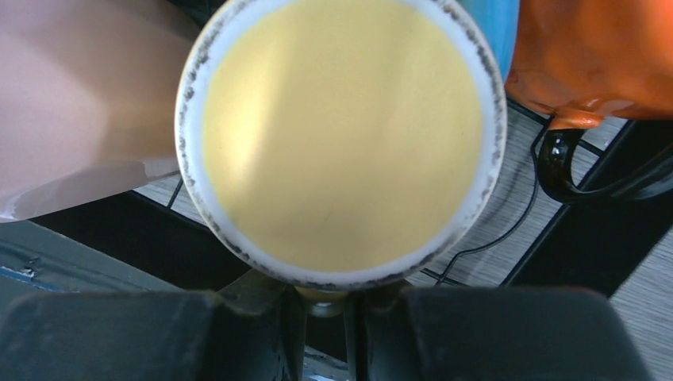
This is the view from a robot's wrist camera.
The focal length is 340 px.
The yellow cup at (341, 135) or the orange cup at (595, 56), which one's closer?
The yellow cup.
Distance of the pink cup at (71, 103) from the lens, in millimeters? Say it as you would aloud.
Seventy-four millimetres.
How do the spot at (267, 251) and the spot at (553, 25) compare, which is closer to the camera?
The spot at (267, 251).
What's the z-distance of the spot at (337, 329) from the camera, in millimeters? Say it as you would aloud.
One hundred fifty-five millimetres.
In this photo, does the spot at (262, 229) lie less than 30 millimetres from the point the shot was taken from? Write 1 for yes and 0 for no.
0
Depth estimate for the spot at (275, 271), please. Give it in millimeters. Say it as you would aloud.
Sixty-five millimetres.
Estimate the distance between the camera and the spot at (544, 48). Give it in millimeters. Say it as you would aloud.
One hundred eight millimetres.
